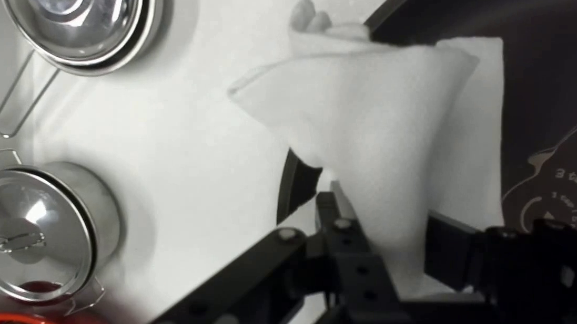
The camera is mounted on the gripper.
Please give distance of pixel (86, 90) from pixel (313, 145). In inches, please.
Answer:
8.3 in
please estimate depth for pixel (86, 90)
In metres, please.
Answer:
Its depth is about 0.282 m.
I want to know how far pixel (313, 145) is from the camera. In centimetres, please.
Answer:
I'd say 15.0 cm.
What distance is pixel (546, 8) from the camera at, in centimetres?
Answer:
Roughly 20.4 cm from the viewpoint.
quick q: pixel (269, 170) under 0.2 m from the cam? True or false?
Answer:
False.
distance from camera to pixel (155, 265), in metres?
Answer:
Looks like 0.306 m.
